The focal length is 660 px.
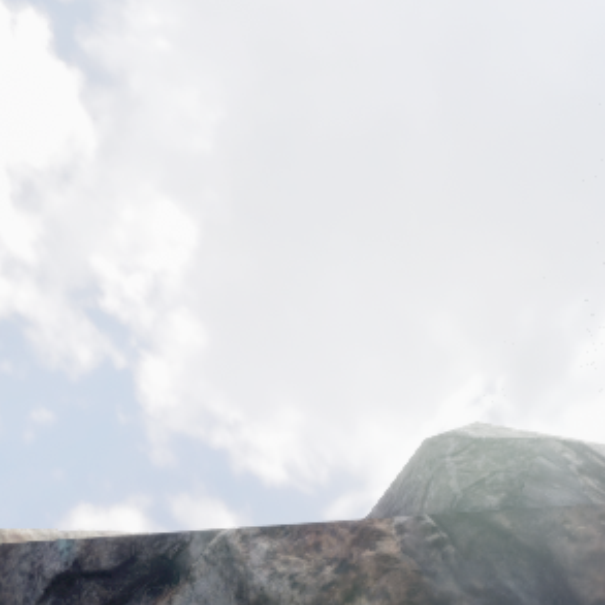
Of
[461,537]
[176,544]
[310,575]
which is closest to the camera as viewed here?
[461,537]

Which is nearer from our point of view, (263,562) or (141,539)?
(263,562)

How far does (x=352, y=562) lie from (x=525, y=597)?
0.84ft

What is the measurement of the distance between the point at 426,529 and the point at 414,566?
5 centimetres

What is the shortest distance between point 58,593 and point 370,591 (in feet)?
2.23

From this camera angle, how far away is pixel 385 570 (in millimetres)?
983

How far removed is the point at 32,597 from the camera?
1.34m

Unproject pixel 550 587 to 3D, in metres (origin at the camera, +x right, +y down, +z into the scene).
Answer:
(0.32, 0.37, 0.86)

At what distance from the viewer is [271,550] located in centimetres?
109

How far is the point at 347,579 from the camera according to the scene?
101cm

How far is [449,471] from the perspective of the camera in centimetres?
114

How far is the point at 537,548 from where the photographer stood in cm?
89

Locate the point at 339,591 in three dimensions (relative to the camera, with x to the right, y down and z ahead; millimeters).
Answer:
(55, 440, 1008)

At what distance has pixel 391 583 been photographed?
972 millimetres

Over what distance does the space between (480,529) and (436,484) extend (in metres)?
0.21

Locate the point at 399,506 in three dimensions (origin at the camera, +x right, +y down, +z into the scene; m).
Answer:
(0.18, 0.39, 1.24)

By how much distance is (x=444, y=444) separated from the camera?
119 centimetres

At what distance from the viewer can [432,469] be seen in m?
1.17

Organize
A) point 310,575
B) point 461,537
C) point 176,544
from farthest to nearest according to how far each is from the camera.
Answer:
point 176,544 > point 310,575 > point 461,537

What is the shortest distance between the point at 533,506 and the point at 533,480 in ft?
0.15

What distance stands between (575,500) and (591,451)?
14 cm

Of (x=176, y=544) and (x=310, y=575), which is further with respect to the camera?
(x=176, y=544)
